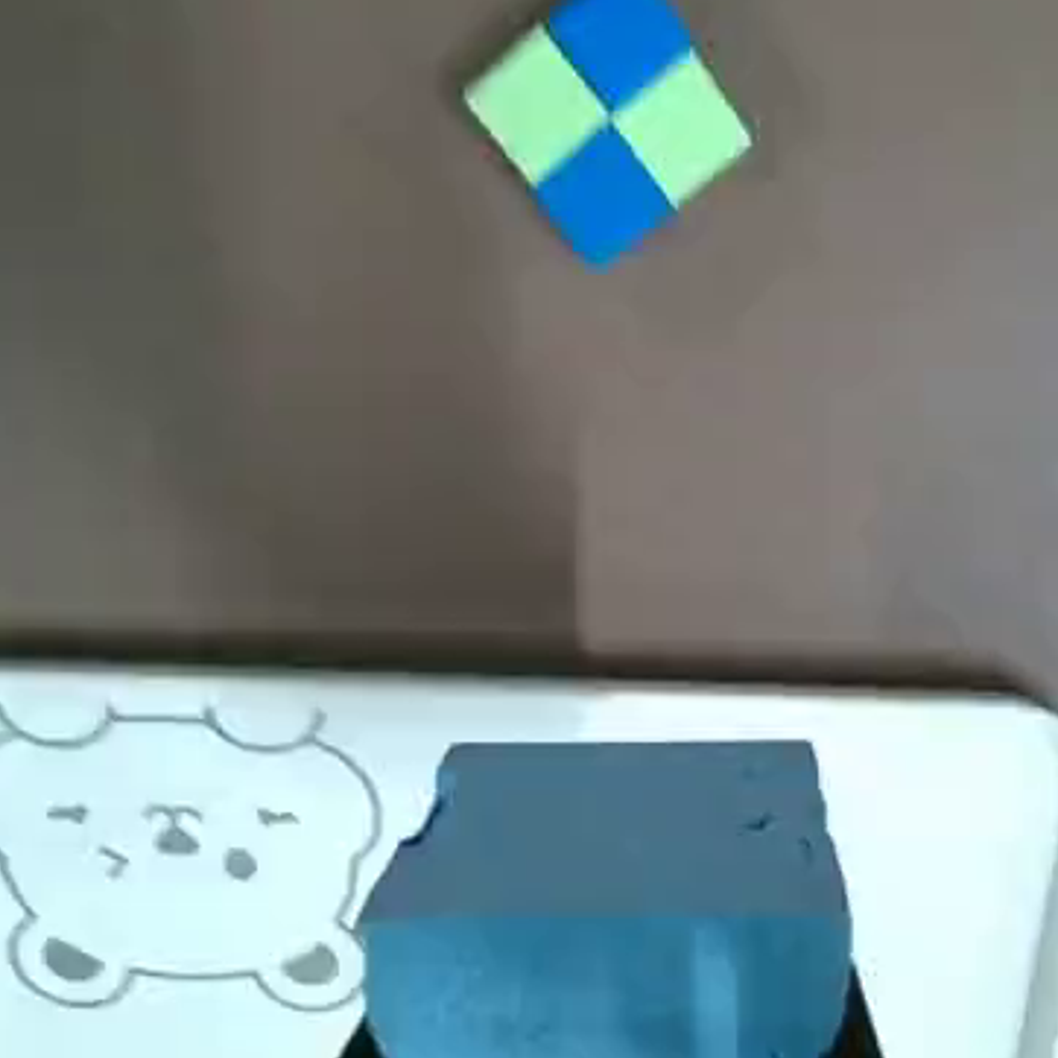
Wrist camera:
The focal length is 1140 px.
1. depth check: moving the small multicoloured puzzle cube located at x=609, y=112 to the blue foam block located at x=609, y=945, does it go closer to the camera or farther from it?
closer
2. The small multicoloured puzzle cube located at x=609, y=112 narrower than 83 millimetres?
yes
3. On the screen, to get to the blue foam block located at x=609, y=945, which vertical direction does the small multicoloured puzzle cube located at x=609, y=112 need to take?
down
